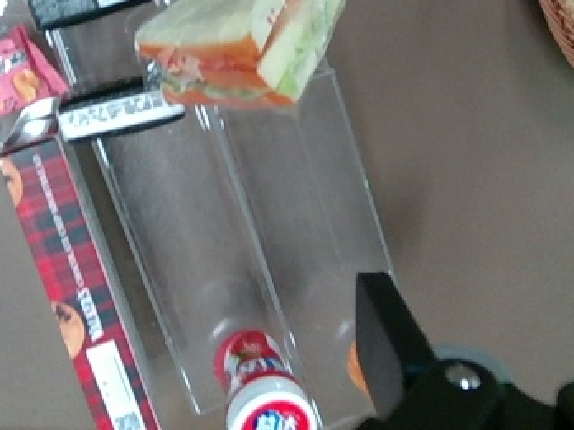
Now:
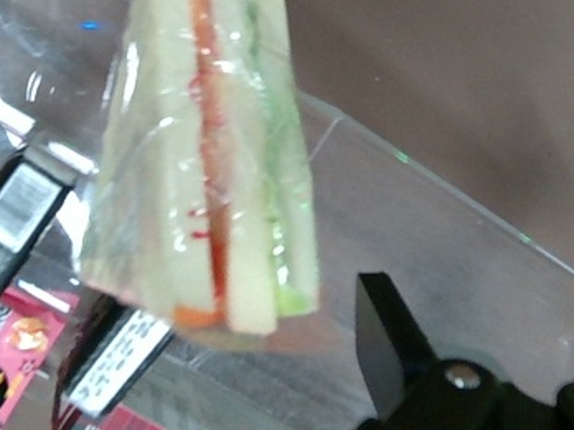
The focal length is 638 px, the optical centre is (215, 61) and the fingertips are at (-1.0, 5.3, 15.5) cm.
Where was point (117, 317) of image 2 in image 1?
[122, 91]
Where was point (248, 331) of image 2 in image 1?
[263, 79]
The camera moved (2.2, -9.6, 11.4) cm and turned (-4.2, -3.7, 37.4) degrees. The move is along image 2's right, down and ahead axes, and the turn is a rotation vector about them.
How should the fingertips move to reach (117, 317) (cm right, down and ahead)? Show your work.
Same point in image 1: (122, 91)
Lens distortion: small
With the camera's turn undone = (122, 91) rotated by (4.2, 3.7, -37.4) degrees = (183, 84)
Shift in y = 84 - 317 = -233 px
Pixels from centre = 84 - 61 = 23 px
Depth = (focal length · move down - pixels from centre · move ahead) / shift = (638 · (-9.6) - 23 · 11.4) / (-233) = (-6124.8 - 262.2) / (-233) = -6387 / (-233) = 27.4 cm
Right of the camera = (x - centre x) · depth / focal length = (117 - 215) · 27.4 / 638 = -4.2 cm
Down from the camera = (y - centre y) · depth / focal length = (317 - 61) · 27.4 / 638 = 11.0 cm
From the fingertips = (right, down, depth) - fingertips = (-4.2, 11.0, 27.4) - (-1.0, 5.3, 15.5) = (-3.2, 5.7, 11.9) cm
Between the fingers? no
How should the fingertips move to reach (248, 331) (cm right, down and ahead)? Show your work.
Same point in image 1: (263, 79)
Lens distortion: small
With the camera's turn undone = (263, 79) rotated by (4.2, 3.7, -37.4) degrees = (288, -11)
Shift in y = -11 - 331 = -342 px
Pixels from centre = -11 - 61 = -72 px
Depth = (focal length · move down - pixels from centre · move ahead) / shift = (638 · (-9.6) - (-72) · 11.4) / (-342) = (-6124.8 - (-820.8)) / (-342) = -5304 / (-342) = 15.5 cm
Right of the camera = (x - centre x) · depth / focal length = (248 - 215) · 15.5 / 638 = 0.8 cm
Down from the camera = (y - centre y) · depth / focal length = (331 - 61) · 15.5 / 638 = 6.6 cm
From the fingertips = (right, down, depth) - fingertips = (0.8, 6.6, 15.5) - (-1.0, 5.3, 15.5) = (1.8, 1.3, 0.0) cm
Between the fingers? maybe
